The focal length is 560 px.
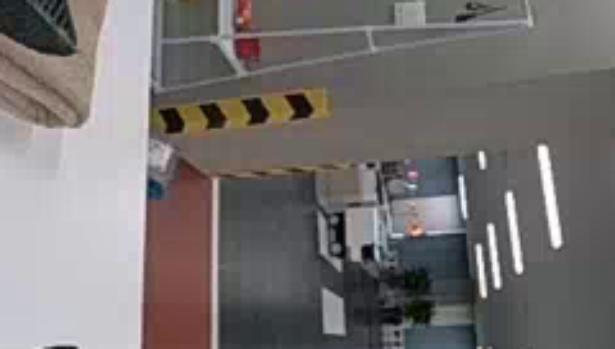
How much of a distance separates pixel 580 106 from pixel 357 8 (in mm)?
1033

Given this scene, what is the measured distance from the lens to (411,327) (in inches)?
552.88

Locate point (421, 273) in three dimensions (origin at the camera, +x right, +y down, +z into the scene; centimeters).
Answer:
(292.6, 254.4, 1424.5)

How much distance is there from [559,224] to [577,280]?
0.71m

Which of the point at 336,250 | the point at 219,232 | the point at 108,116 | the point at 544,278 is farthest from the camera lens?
the point at 336,250

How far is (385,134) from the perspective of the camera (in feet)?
8.54

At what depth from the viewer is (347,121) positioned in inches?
95.52

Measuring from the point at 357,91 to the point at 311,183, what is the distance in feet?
14.52

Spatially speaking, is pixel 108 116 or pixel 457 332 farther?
pixel 457 332

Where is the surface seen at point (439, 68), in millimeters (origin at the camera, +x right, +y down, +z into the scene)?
(521, -418, 2222)

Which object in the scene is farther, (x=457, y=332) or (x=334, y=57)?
(x=457, y=332)

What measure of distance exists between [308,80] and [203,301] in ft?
4.66

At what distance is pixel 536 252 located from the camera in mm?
7293

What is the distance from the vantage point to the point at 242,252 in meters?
3.74

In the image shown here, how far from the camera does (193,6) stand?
252.3 cm

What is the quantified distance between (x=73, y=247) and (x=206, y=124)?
1.97 metres

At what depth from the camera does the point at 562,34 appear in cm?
215.5

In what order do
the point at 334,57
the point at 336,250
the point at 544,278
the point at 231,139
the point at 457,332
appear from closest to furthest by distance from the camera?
the point at 334,57, the point at 231,139, the point at 544,278, the point at 336,250, the point at 457,332

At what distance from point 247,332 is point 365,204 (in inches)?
209.75

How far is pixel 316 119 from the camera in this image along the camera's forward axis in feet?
7.86

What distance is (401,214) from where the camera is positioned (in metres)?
13.84

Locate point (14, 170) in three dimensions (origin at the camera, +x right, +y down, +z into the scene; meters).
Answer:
(-0.220, -0.003, 0.414)

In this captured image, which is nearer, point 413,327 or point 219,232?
point 219,232
